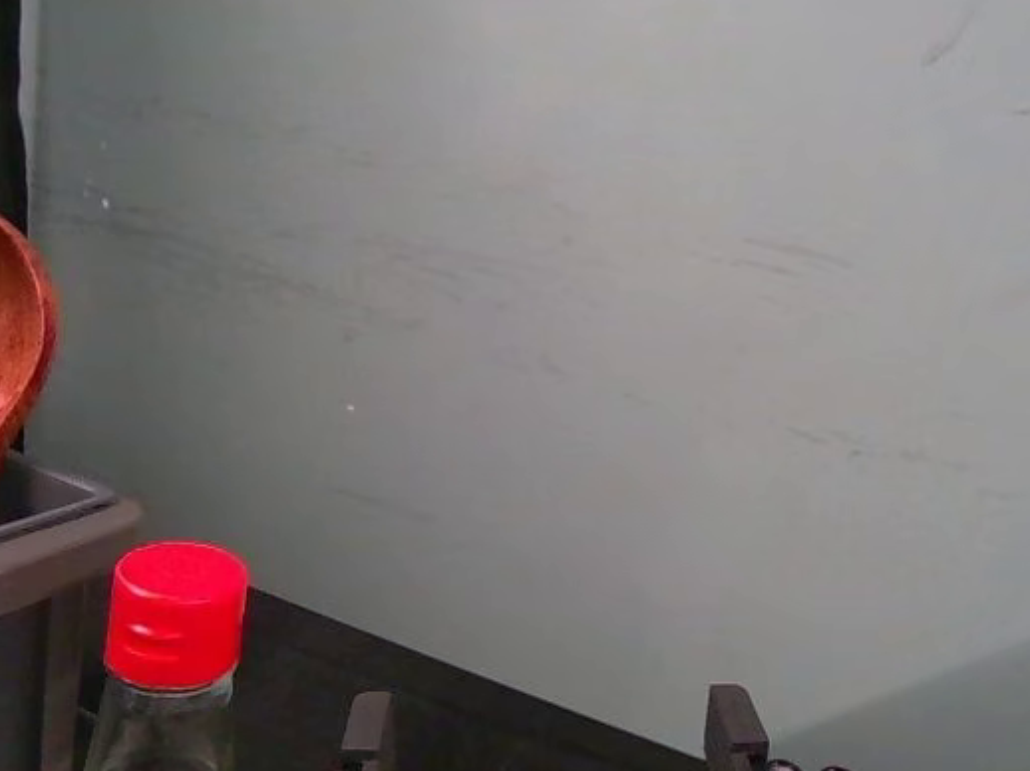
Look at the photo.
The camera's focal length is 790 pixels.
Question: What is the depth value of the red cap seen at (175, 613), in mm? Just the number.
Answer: 179

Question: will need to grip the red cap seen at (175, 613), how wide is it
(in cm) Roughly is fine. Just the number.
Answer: 3

